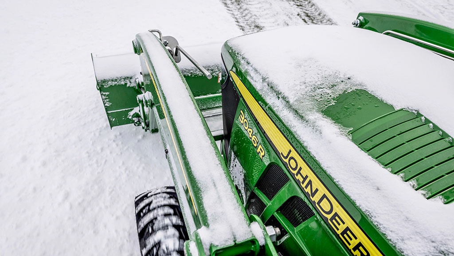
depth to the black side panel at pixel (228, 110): 216 centimeters
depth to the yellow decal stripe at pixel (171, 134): 161 centimeters
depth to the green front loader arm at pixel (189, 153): 148 centimeters
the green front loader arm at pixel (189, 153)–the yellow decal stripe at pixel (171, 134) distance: 16 centimeters
